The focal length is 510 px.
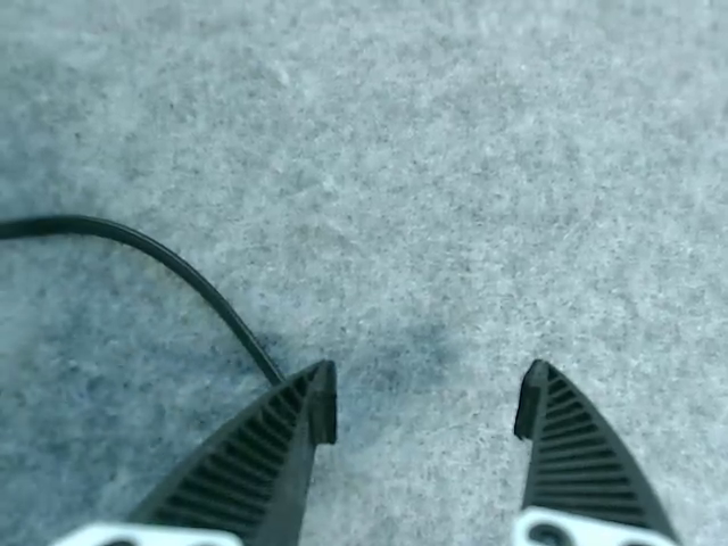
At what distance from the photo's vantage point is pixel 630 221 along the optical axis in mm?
166

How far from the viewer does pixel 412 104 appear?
0.17 meters

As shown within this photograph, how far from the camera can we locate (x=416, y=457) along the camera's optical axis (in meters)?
0.14

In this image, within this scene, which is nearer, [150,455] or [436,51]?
[150,455]

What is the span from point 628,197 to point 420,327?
83 mm

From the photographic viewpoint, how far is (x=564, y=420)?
10.0 cm

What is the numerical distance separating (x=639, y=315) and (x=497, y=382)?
51 mm

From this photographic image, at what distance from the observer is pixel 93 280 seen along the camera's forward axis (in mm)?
138

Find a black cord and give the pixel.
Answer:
[195, 284]

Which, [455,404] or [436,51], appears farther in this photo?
[436,51]

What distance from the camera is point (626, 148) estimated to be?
0.17m

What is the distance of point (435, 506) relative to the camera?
13.6 centimetres

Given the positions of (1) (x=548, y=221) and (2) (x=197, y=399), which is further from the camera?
(1) (x=548, y=221)

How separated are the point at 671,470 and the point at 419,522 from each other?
2.92 inches

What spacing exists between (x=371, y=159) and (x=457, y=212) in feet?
0.10

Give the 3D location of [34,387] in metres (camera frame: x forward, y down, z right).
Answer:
(0.129, 0.028, -0.086)

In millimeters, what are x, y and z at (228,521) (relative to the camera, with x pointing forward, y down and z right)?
(80, 39, -23)

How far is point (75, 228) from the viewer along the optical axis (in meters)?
0.14
